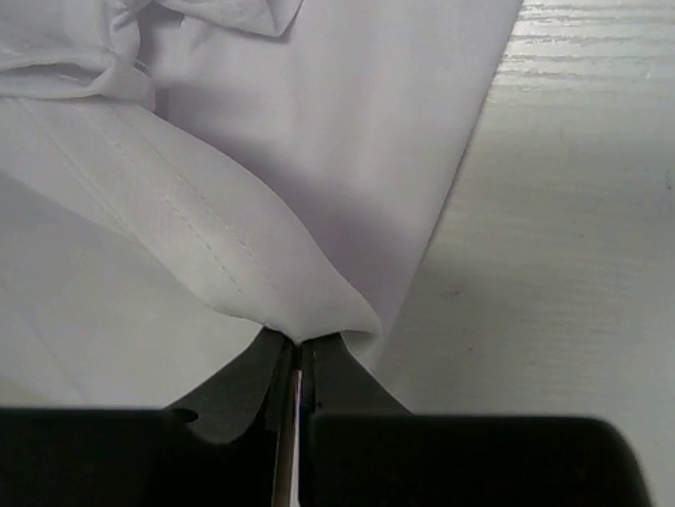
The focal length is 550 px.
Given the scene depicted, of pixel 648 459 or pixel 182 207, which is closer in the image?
pixel 182 207

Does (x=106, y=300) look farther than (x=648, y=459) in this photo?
Yes

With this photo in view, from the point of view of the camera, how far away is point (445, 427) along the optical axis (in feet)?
0.11

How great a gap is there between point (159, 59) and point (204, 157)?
7.6cm

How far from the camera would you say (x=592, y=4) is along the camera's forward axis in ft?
0.52

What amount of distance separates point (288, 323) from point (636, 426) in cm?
13.7

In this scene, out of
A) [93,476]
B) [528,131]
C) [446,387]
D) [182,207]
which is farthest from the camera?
[446,387]

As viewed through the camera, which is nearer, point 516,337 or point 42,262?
point 516,337

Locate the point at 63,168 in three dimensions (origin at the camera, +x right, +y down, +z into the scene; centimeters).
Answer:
(-7.1, -2.2, 14.1)

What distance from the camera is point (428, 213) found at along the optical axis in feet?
0.61

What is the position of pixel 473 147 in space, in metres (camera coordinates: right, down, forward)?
(0.043, -0.034, 0.176)

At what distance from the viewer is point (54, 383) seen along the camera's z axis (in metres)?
0.24

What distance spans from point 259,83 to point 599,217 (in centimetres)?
12.0

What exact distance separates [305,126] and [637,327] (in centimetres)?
12.7

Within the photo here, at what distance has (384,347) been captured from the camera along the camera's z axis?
0.665 feet

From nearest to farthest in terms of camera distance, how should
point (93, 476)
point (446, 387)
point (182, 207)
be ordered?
point (93, 476) < point (182, 207) < point (446, 387)

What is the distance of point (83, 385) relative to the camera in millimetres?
235

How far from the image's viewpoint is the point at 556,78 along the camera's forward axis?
16.5cm

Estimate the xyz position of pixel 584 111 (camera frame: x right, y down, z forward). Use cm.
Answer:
(7.4, -4.2, 16.6)

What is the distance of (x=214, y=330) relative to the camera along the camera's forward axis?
0.20m

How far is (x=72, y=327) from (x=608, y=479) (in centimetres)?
23.0

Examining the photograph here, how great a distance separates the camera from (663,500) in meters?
0.19

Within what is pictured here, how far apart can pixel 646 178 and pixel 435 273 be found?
0.232 feet
